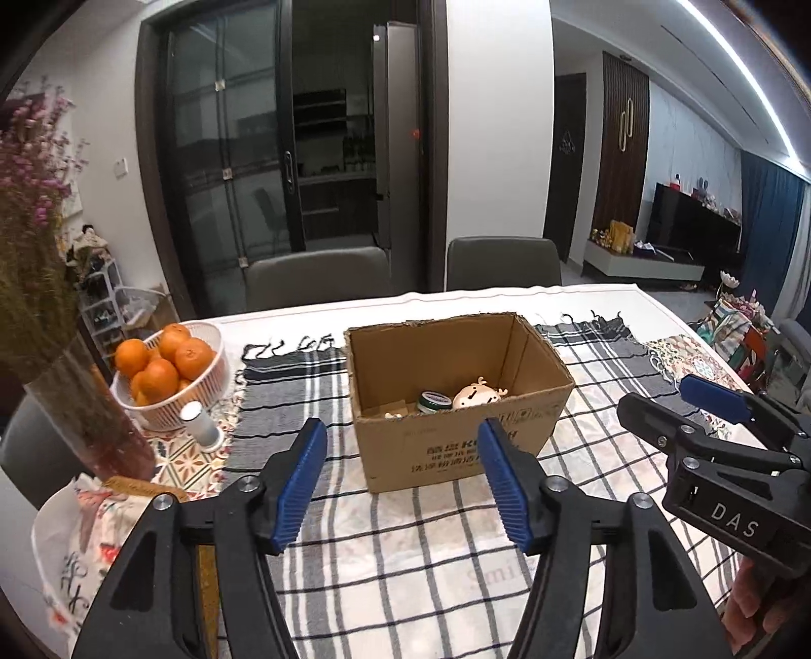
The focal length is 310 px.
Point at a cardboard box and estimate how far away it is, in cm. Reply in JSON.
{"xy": [395, 362], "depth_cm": 41.4}
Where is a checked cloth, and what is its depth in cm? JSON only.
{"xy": [420, 573], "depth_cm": 27.1}
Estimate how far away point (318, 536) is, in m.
0.304
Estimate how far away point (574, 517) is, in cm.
6.8
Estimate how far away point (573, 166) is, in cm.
242.8
